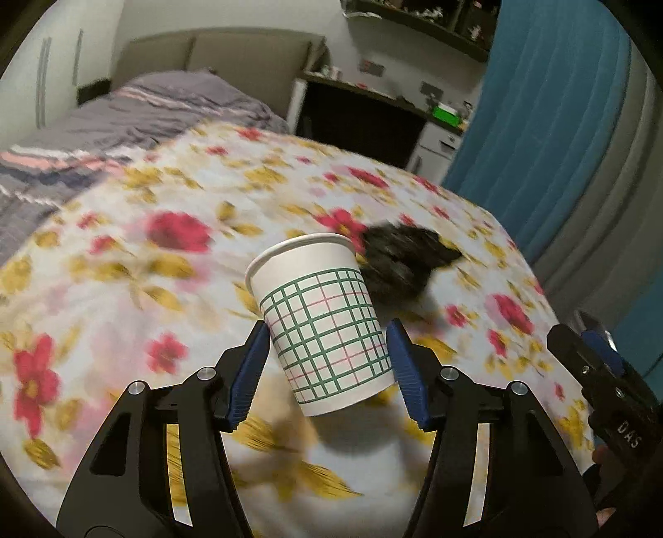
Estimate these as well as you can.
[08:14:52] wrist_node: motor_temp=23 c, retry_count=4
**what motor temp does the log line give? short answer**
23 c

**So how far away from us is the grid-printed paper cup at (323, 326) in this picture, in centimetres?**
10.1 cm.

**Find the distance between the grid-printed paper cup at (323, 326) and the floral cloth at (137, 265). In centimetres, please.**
18.3 cm.

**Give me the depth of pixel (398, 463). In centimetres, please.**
12.3 cm.

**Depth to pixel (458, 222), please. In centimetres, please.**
44.0 cm.

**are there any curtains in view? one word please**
yes

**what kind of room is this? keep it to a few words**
a bedroom

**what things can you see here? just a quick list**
paper cup, dark fuzzy object, floral cloth, bed, desk, curtains, gripper

